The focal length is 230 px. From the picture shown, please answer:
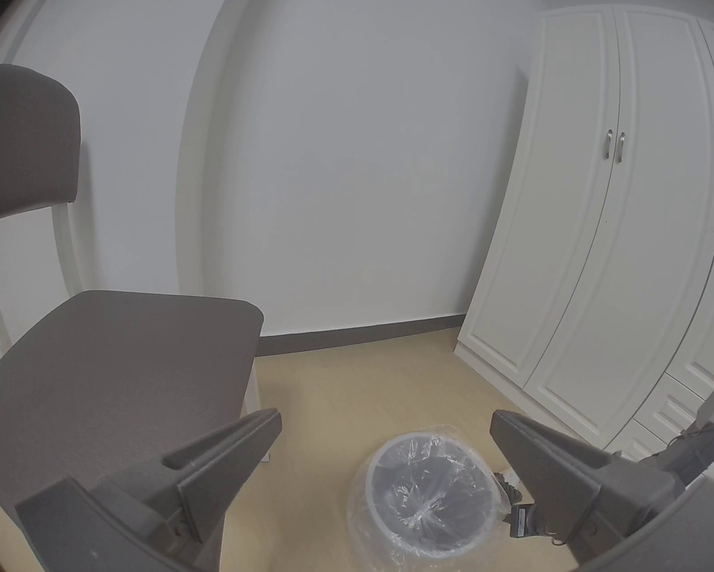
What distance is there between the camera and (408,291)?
1.081m

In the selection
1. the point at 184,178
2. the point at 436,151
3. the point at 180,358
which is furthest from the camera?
the point at 436,151

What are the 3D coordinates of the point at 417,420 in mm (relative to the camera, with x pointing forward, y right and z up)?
(688, 196, -450)

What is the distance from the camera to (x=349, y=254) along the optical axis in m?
0.876

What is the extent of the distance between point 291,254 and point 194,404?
2.146 feet

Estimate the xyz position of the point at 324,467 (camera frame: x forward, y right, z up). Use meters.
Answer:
(0.500, -0.096, -0.465)

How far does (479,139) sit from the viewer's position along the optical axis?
0.896 metres

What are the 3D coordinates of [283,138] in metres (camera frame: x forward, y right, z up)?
(0.626, -0.229, 0.442)

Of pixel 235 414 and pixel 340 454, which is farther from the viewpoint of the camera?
pixel 340 454

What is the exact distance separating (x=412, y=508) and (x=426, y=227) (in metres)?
0.965

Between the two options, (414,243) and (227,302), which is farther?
(414,243)

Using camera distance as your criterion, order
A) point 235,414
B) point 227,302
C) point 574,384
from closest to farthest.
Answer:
point 235,414 < point 227,302 < point 574,384

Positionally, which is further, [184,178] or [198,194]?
[198,194]

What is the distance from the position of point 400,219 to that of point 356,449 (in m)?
0.823

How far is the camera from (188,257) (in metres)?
0.488

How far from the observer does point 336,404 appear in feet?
2.344

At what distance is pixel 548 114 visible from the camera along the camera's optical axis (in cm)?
59.8

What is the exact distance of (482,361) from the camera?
940mm

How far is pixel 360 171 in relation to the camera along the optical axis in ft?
2.507

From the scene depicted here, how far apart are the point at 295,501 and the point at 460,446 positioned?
0.397m

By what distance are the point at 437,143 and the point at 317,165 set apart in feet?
1.664

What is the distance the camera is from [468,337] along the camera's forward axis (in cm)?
101.1

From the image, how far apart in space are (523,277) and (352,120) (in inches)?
33.24
